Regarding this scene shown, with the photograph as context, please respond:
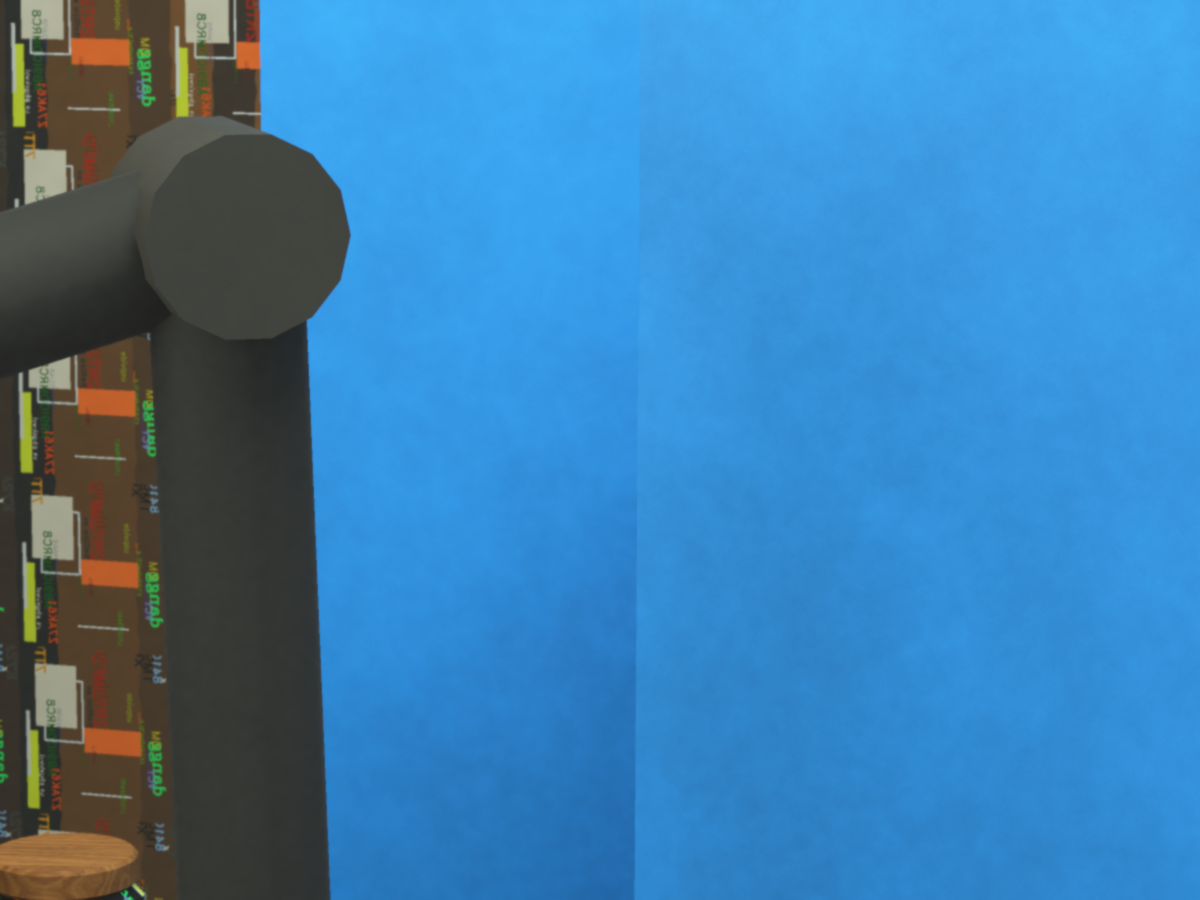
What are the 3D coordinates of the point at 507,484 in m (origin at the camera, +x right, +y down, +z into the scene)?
(-0.042, 0.016, 1.730)

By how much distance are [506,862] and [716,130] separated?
0.557 m

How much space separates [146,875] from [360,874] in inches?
97.07

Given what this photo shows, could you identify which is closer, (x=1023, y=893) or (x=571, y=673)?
(x=1023, y=893)

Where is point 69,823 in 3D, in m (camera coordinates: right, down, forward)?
(-0.592, 0.417, 4.215)

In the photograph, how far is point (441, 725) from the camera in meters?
1.758

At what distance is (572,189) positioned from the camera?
5.577 feet

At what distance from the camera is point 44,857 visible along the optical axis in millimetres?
1762

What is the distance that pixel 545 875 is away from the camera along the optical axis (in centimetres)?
175.7

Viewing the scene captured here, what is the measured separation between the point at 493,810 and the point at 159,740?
245.4 centimetres

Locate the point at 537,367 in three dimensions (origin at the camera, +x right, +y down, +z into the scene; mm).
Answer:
(-28, -38, 1718)

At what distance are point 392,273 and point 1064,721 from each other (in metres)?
0.553

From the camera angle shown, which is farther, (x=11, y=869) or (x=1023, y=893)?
(x=11, y=869)

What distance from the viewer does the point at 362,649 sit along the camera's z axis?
1761mm

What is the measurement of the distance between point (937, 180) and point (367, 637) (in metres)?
0.574

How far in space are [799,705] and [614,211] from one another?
1.420ft

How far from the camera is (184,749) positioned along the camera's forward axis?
1.146m

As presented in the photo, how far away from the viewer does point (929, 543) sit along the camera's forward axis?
1281 mm

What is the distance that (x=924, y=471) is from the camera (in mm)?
1278

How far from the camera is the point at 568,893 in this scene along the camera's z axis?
1756 millimetres

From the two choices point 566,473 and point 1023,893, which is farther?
point 566,473
